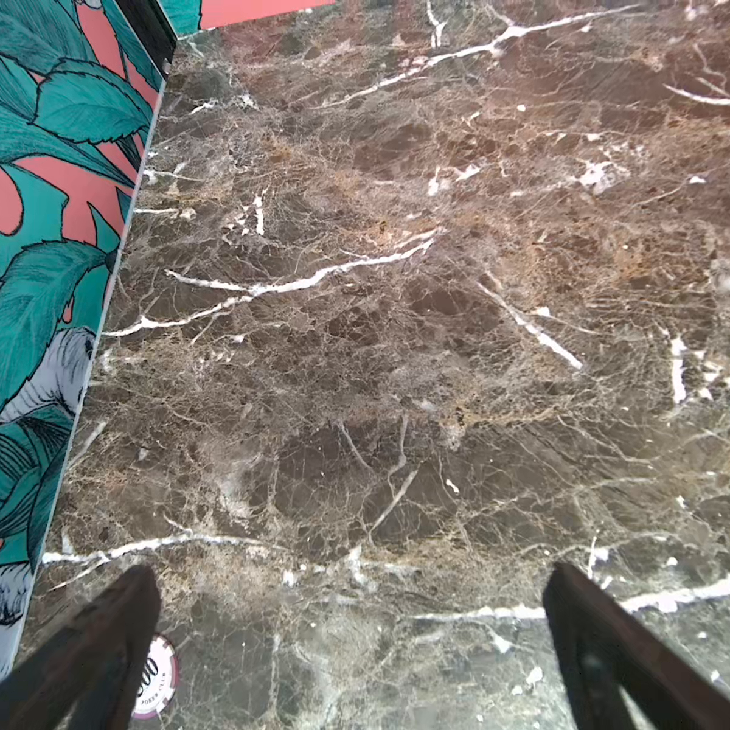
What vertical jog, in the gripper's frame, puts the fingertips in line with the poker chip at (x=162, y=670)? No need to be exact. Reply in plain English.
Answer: Should be 0.18 m down.
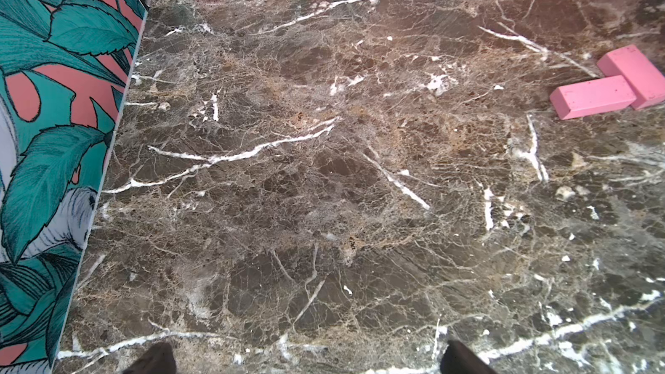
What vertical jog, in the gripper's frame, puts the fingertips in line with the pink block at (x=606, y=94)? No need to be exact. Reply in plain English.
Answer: Should be 0.05 m up.
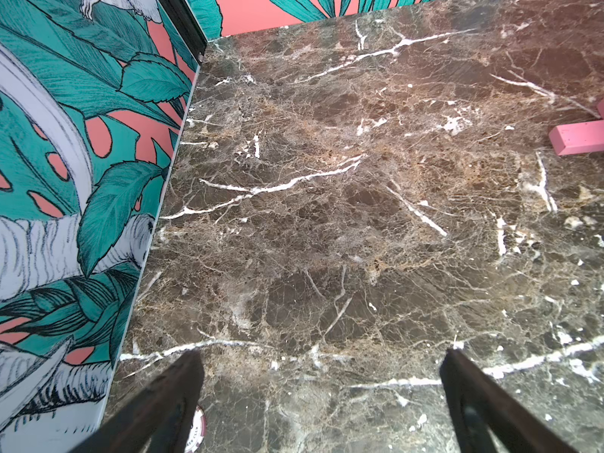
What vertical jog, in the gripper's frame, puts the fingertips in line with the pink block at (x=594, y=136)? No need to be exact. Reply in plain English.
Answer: Should be 0.04 m up.
